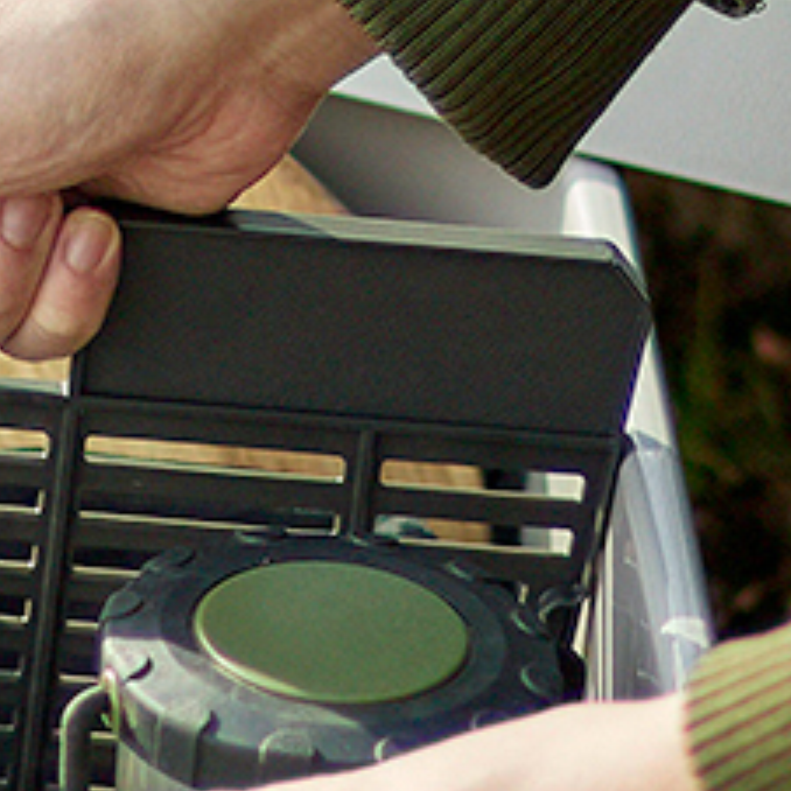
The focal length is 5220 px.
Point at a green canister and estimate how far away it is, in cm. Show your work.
Pixel: (302, 659)
Opposite edges: (64, 712), (547, 624)
Size in the image = √((547 - 64)² + (712 - 624)²) = 491 px
True size ≈ 10.0 cm
Depth = focal length × true size / size in the image = 5220 × 10.0 / 491 = 106.3 cm
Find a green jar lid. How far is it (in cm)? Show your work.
Pixel: (334, 631)
Opposite edges: (197, 617), (467, 645)
Size in the image = √((467 - 197)² + (645 - 617)²) = 271 px
True size ≈ 5.6 cm
Depth = focal length × true size / size in the image = 5220 × 5.6 / 271 = 107.9 cm
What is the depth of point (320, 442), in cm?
117.5
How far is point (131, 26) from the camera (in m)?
1.151
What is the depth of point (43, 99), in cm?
115.1
